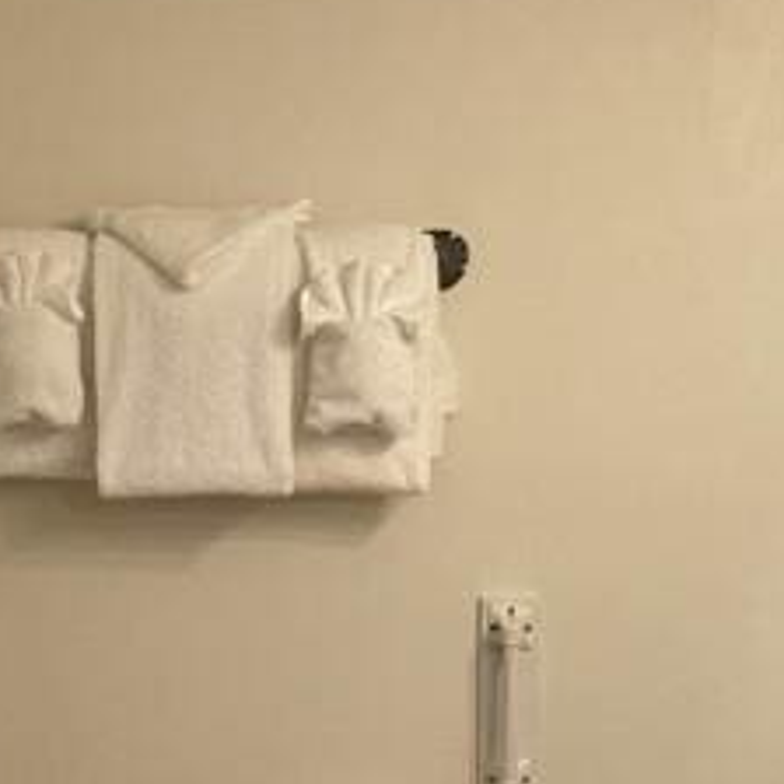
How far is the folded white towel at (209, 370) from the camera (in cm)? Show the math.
Edges: (196, 211), (196, 498)
Actual size ≈ 36.3 cm
Size in the image = 498 - 211 = 287 px
Focal length ≈ 2020 px
Distance from the camera = focal length · actual size / size in the image = 2020 · 36.3 / 287 = 255.5 cm
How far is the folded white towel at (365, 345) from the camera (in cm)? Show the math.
Edges: (375, 227), (375, 498)
Actual size ≈ 34.5 cm
Size in the image = 498 - 227 = 271 px
Distance from the camera = focal length · actual size / size in the image = 2020 · 34.5 / 271 = 257.2 cm
